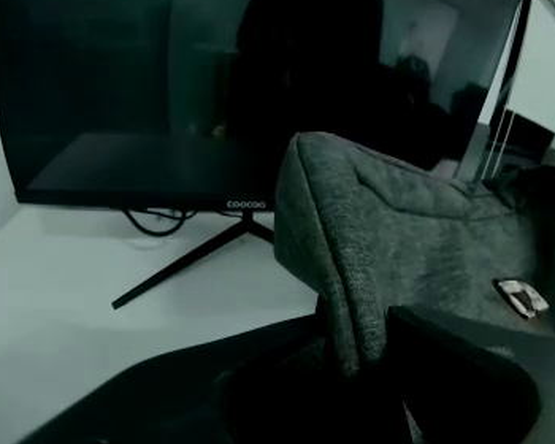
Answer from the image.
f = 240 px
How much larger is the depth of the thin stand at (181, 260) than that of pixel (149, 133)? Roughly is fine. 4 inches
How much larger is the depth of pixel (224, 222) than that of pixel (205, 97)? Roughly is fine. 8 inches
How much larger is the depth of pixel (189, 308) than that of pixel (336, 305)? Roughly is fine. 8 inches
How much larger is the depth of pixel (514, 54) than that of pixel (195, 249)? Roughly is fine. 4 inches
